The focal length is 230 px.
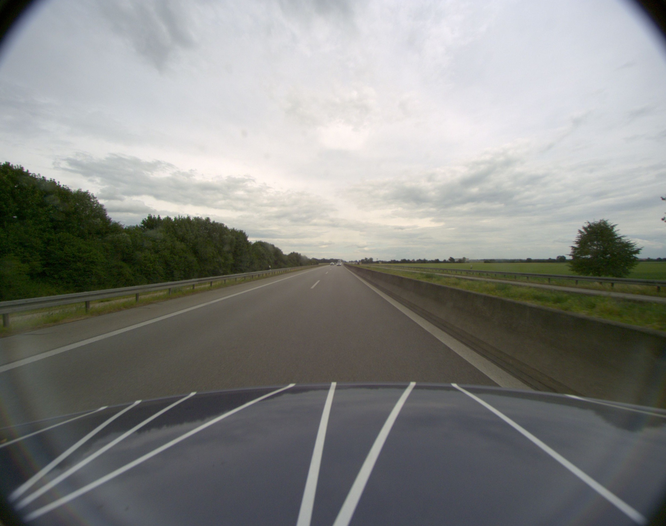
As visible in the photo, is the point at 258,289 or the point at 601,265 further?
the point at 601,265

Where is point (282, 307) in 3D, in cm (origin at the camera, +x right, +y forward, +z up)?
(-196, 884, -159)

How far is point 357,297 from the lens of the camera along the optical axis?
35.9 feet

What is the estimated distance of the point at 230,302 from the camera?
1040 centimetres

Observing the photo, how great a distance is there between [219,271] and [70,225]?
29337 mm

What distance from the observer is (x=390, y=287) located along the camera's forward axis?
11426mm

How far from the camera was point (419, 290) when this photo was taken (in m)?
7.61

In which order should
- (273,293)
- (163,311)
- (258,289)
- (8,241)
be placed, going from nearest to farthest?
(163,311) < (273,293) < (258,289) < (8,241)

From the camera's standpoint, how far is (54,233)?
29724mm

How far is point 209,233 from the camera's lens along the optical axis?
198 ft

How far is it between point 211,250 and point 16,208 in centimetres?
2899

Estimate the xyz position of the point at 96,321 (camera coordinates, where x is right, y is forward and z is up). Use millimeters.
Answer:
(-7598, 7476, -1770)

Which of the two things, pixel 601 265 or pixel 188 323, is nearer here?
pixel 188 323

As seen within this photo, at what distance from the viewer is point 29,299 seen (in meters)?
22.2

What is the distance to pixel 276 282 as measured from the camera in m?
19.7

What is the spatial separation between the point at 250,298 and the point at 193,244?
49.3 metres

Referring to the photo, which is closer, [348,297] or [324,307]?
[324,307]

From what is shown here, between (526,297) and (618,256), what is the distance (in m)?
29.1

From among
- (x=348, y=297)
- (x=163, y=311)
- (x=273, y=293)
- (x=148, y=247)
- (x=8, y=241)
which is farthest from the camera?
(x=148, y=247)

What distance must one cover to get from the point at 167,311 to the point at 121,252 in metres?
39.8

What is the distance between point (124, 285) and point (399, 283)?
4123cm

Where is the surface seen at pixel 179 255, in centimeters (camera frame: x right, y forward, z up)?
(-3053, 4614, 193)

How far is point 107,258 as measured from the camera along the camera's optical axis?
34.8 metres
